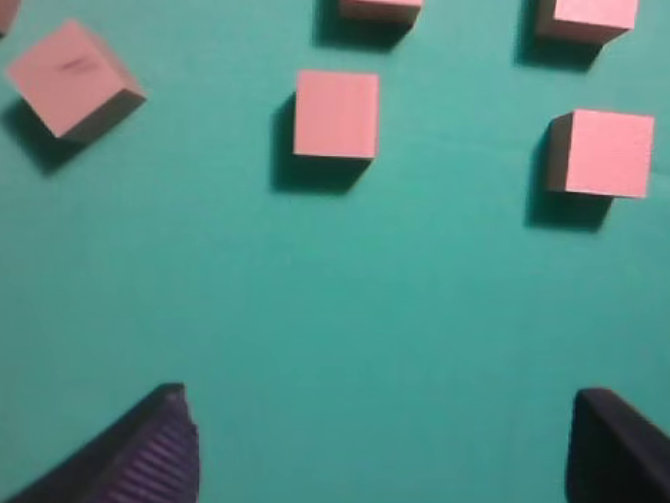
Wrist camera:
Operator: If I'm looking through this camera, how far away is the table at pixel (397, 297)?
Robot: About 0.284 m.
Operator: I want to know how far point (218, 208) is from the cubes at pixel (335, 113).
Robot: Estimated: 0.065 m.
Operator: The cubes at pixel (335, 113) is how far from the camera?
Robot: Approximately 0.251 m.
